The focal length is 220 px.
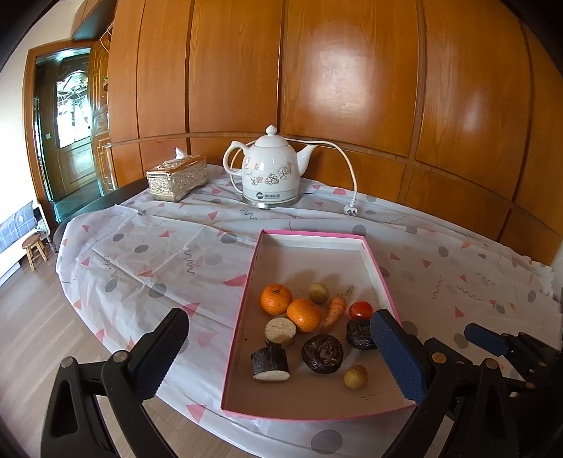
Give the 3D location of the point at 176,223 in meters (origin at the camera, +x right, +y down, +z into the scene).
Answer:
(-0.233, -0.016, 0.448)

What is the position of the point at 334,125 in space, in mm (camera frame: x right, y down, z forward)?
(144, -283, 535)

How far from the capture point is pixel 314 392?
170 millimetres

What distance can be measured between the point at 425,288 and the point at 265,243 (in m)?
0.297

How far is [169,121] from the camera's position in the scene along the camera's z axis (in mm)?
732

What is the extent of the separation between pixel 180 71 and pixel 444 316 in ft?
3.423

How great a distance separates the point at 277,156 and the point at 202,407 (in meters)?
0.486

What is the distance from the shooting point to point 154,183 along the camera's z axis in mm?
549

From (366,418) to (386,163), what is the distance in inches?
22.23

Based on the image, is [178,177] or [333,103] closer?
[333,103]

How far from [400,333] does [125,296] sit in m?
0.346

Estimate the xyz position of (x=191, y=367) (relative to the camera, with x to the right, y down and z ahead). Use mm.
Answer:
(-99, 149, 188)

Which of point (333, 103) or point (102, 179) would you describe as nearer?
point (333, 103)

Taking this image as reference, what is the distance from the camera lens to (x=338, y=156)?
22.44 inches

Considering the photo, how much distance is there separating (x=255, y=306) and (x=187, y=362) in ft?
0.373

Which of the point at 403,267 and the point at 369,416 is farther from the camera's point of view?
the point at 403,267

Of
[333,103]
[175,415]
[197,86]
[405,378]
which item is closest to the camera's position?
[405,378]

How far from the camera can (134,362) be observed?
0.055 metres

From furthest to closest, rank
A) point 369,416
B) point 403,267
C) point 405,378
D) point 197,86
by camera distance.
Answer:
1. point 197,86
2. point 403,267
3. point 369,416
4. point 405,378

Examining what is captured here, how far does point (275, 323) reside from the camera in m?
0.220

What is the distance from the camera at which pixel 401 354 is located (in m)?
0.069

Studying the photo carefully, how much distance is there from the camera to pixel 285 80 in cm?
52.2

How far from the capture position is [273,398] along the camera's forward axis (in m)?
0.163
